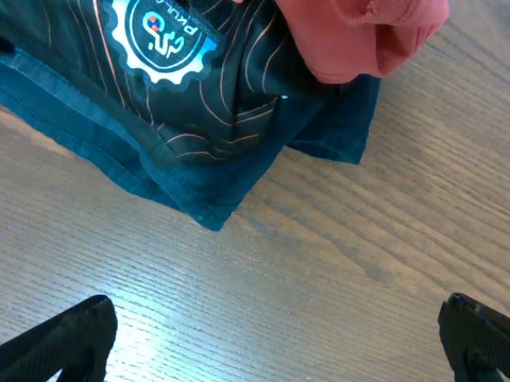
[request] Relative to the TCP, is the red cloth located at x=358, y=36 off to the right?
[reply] Yes
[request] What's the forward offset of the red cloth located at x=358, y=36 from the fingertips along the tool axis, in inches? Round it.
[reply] About 4 inches
